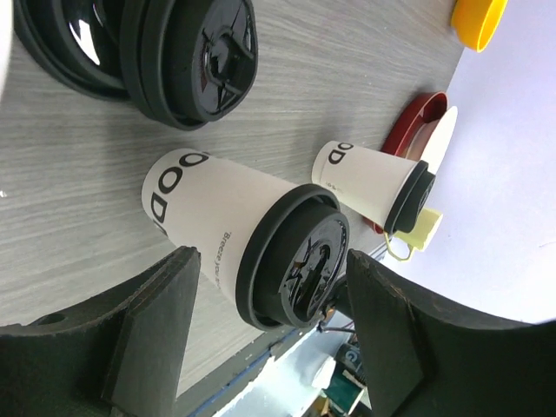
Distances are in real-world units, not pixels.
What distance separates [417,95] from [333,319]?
51.6 cm

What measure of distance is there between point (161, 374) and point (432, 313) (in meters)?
0.078

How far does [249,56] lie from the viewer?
20.5 cm

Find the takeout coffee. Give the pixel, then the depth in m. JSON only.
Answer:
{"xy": [218, 217], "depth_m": 0.185}

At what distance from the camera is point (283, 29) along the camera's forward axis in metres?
0.272

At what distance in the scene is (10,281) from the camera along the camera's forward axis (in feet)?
0.617

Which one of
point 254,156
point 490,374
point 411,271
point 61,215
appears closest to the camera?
point 490,374

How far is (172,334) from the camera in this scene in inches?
4.33

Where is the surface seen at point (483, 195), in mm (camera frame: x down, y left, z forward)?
(-36, -476, 787)

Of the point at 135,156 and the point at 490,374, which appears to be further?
the point at 135,156

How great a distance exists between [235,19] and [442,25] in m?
0.516

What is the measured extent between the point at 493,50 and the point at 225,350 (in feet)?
2.577

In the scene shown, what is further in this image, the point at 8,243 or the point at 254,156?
the point at 254,156

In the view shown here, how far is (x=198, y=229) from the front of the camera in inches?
7.55

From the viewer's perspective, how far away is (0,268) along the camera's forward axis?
181 mm

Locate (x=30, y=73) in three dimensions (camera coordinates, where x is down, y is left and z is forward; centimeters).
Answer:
(-6.3, 11.4, 15.5)

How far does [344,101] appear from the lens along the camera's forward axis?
402 millimetres

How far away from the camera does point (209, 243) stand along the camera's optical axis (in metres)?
0.185
